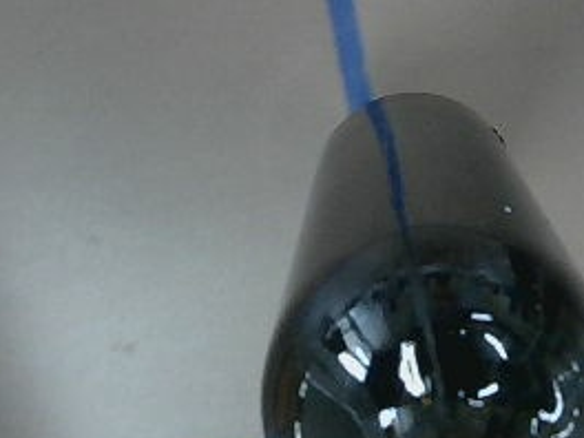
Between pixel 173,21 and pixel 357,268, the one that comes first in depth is pixel 357,268.
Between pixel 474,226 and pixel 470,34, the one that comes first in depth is pixel 474,226.
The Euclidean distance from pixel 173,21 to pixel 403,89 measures 0.087 m.
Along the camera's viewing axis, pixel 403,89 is 0.381 m out.
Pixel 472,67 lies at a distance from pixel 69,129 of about 0.152 m.
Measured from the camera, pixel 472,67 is 0.378 m away.
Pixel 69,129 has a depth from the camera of 0.392 m.
